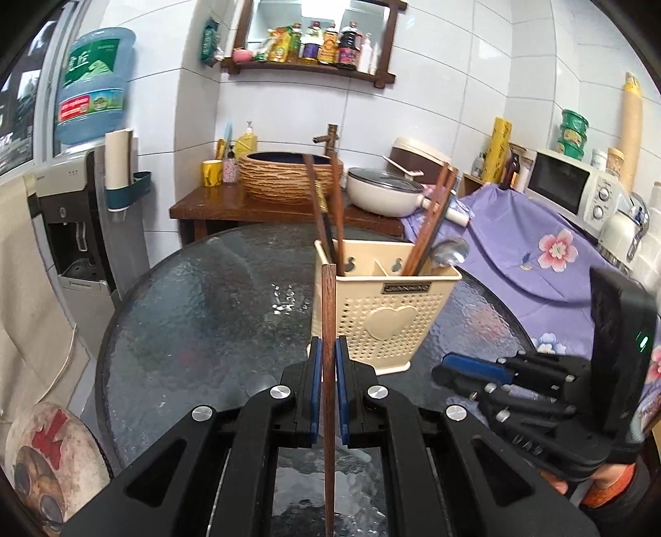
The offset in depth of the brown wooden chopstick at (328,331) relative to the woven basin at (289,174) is -23.3 in.
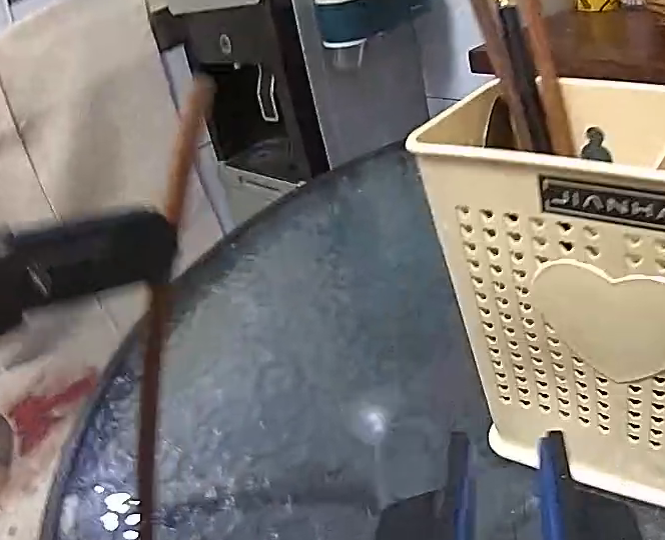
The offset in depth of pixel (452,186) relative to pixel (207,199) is -40.8 in.
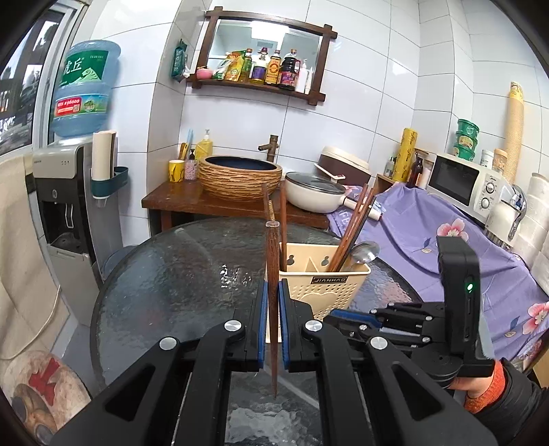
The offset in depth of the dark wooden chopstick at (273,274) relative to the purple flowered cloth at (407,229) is -28.6 in.
